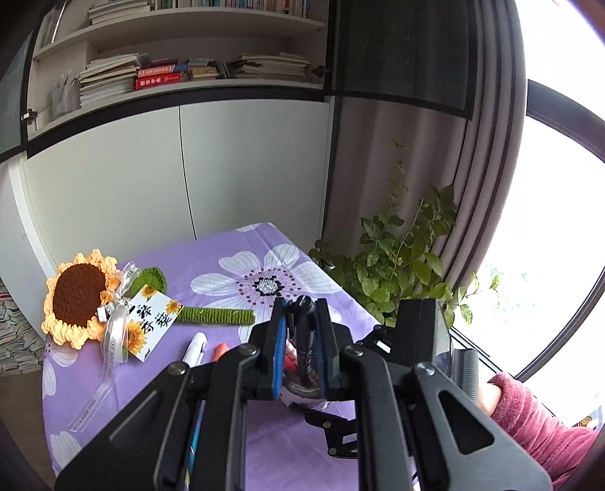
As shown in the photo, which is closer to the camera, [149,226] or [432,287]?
[149,226]

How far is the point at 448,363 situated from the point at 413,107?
2.297 ft

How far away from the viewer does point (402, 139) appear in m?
0.63

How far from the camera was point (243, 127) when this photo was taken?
0.61 metres

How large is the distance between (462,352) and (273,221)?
2.553 feet

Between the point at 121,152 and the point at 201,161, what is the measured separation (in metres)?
0.24

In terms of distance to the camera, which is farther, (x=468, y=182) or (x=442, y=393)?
(x=468, y=182)

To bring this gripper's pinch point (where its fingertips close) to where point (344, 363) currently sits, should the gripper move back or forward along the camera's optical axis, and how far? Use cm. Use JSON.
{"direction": "back", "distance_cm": 5.4}

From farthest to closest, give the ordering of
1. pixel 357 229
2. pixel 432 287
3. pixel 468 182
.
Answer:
1. pixel 357 229
2. pixel 432 287
3. pixel 468 182

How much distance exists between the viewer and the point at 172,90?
0.44m

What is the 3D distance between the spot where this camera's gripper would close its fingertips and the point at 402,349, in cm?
6.5

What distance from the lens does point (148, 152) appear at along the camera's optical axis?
1.557ft

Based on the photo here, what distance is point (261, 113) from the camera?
614 millimetres

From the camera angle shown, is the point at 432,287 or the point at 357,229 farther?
the point at 357,229

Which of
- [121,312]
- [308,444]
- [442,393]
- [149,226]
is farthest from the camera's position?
[149,226]

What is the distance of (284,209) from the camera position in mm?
860

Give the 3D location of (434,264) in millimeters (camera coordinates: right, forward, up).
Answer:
(368, 578, -49)

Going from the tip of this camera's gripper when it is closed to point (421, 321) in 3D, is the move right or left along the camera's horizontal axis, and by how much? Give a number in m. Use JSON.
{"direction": "right", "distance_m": 0.075}

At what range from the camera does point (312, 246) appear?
105.7 cm

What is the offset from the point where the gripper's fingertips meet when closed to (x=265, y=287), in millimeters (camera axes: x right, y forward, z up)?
(-65, 258, -34)

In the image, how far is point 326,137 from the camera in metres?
0.80

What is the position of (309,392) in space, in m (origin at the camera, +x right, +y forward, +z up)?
(0.005, 0.156, -0.115)

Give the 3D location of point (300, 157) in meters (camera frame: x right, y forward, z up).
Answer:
(-0.012, 0.780, 0.315)

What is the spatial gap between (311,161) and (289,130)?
158 millimetres

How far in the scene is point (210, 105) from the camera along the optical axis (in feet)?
1.69

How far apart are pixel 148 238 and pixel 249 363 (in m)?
0.69

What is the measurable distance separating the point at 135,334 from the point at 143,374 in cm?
5.6
